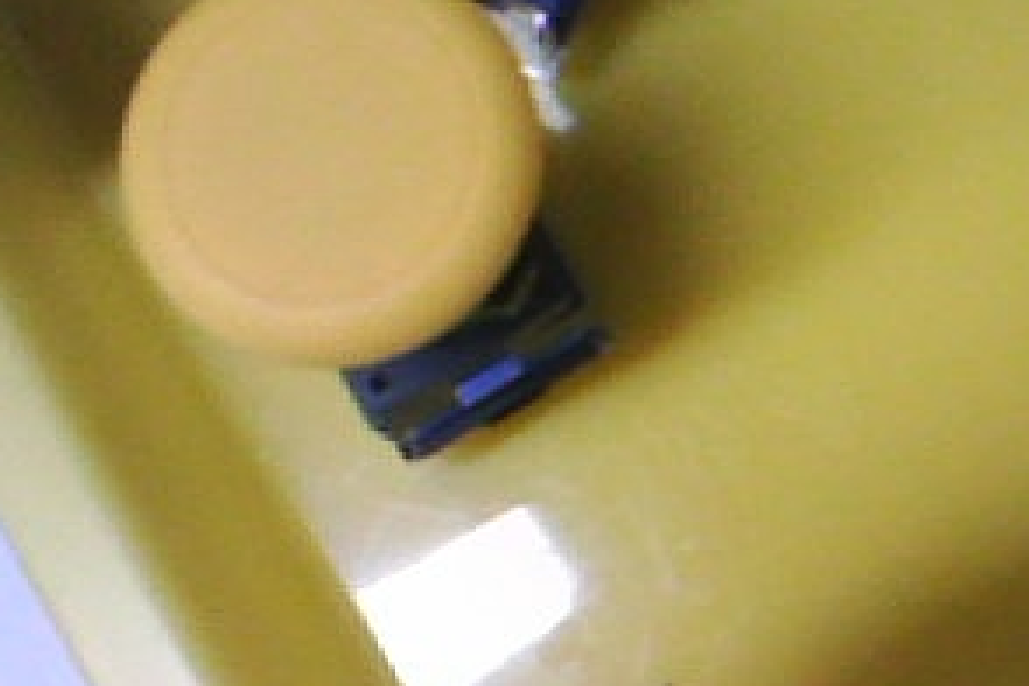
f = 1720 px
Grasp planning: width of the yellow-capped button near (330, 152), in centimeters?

3.8 cm.

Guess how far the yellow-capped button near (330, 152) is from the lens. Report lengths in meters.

0.157 m.

